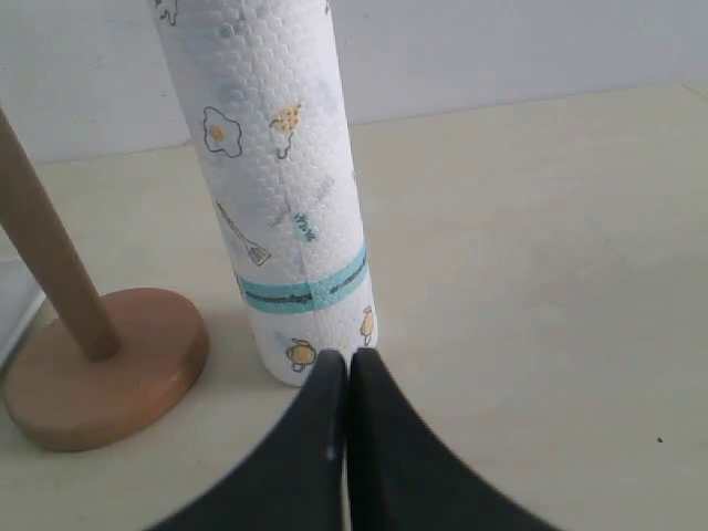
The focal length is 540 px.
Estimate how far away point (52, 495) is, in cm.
30.9
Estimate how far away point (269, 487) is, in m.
0.068
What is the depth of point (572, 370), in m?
0.329
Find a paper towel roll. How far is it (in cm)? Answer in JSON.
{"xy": [254, 66], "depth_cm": 23.6}
